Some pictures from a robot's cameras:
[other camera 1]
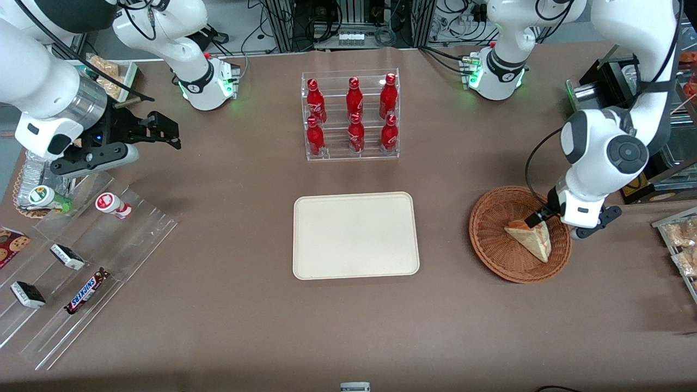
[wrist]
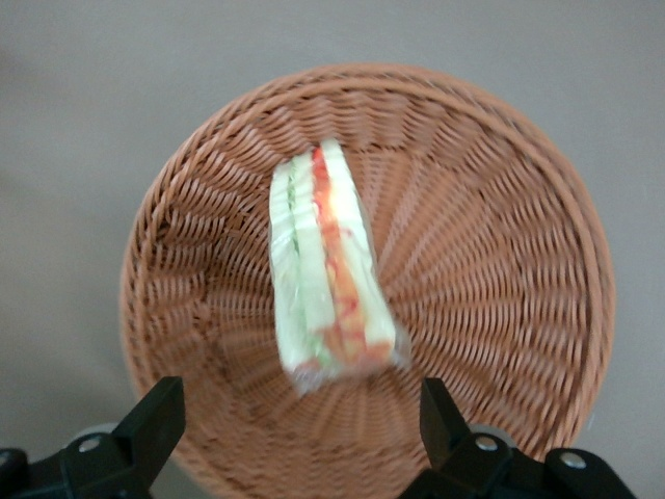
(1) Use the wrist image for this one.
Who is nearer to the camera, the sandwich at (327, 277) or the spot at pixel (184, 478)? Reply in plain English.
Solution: The sandwich at (327, 277) is in front.
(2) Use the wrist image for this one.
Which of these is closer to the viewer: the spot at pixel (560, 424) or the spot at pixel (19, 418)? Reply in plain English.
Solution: The spot at pixel (560, 424) sits closer.
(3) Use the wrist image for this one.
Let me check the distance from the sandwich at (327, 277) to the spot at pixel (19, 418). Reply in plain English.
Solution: Around 30 centimeters, point to point.
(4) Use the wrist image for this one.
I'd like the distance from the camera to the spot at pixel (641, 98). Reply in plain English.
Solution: The spot at pixel (641, 98) sits about 27 centimeters away.
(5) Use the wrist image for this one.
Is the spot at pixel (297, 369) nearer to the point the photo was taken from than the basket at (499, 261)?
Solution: yes
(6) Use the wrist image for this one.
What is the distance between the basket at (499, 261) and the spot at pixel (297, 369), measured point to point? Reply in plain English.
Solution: Close to 17 centimeters.
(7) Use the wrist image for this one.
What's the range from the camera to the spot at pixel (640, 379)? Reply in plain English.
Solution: 29 centimeters or so.
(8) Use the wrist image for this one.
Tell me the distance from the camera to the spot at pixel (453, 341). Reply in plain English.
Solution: Approximately 28 centimeters.
